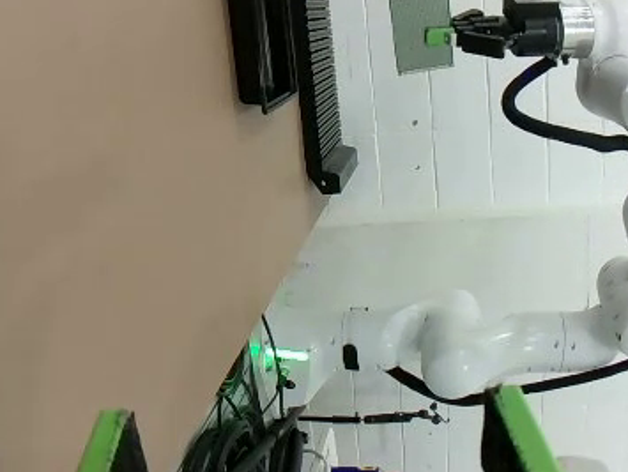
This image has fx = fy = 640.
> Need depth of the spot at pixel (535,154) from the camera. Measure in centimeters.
203.3 centimeters.
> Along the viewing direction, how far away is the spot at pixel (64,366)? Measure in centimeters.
34.2 centimeters.
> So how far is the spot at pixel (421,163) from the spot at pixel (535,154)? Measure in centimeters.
38.4 centimeters.
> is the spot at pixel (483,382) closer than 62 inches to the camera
Yes.
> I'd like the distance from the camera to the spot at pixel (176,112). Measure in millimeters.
496 millimeters.
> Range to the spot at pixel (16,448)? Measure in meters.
0.293 meters.
